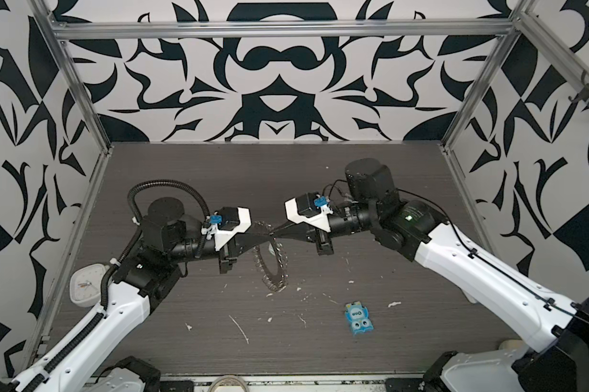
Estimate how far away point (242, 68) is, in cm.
106.5
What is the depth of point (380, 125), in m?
1.232
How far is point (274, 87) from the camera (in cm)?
110.4
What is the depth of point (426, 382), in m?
0.694
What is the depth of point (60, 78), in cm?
102.7
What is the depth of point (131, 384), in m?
0.617
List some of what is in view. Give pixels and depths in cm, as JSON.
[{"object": "blue owl keychain", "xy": [358, 316], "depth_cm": 85.0}, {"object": "aluminium frame crossbar", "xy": [58, 28], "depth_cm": 92.8}]
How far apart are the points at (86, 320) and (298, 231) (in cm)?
34.3
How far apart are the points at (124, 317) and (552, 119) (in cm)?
98.4
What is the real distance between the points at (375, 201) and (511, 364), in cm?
28.7
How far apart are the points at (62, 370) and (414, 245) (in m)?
0.486
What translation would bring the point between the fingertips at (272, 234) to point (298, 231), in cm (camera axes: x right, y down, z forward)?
4.5, -1.2, -4.1
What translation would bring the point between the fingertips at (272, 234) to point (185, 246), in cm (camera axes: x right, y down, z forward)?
-14.8, 1.5, -4.4
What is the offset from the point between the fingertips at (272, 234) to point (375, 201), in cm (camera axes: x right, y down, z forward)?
16.1, -6.6, -9.0
